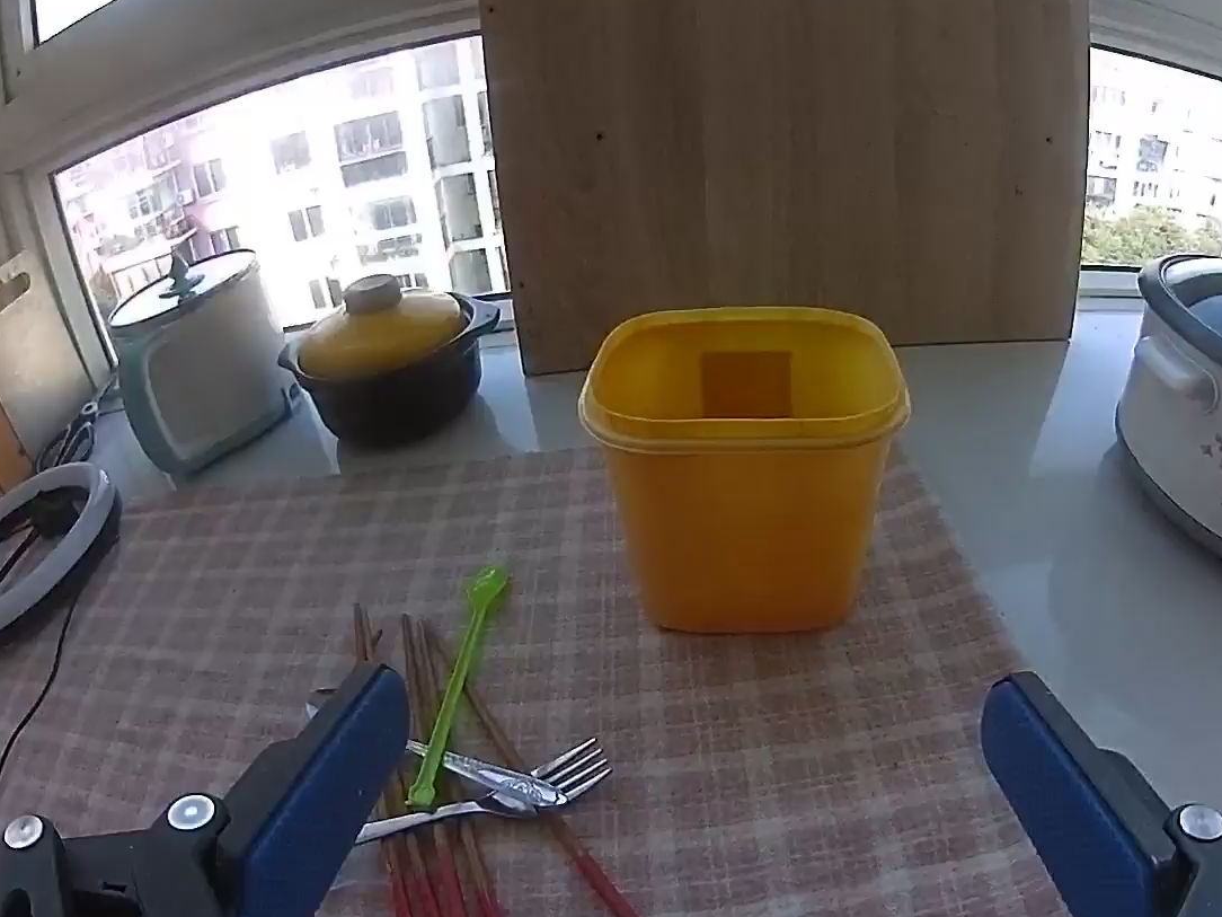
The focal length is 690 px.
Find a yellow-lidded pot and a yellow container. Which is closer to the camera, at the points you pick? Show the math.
Yellow-lidded pot: at (387, 326), depth ≈ 49.9 cm
Yellow container: at (743, 428), depth ≈ 27.4 cm
Depths: 27.4 < 49.9
Answer: yellow container
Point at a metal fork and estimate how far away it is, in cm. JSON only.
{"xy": [581, 768], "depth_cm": 30.1}
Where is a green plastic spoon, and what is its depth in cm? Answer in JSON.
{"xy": [487, 585], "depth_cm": 39.4}
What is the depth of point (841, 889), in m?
0.245
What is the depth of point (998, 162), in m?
0.547
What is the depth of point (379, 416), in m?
0.505
